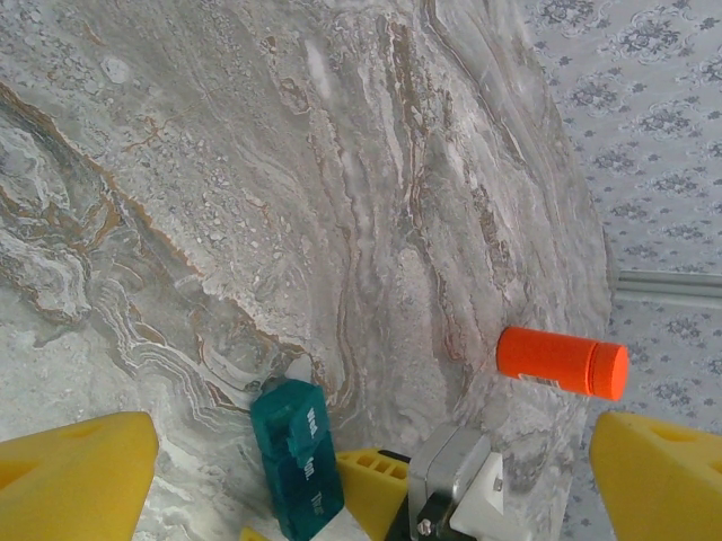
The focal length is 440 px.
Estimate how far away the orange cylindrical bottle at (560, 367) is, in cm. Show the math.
Actual span ≈ 4.8 cm
Edges: (557, 386), (567, 335)
Span in the image = sqrt((567 - 557)^2 + (386 - 335)^2) = 52 px
Distance from the camera = focal length * actual span / span in the image = 440 * 4.8 / 52 = 40.6 cm
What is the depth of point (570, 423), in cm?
63.7
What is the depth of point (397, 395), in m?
0.339
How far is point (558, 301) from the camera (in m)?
0.573
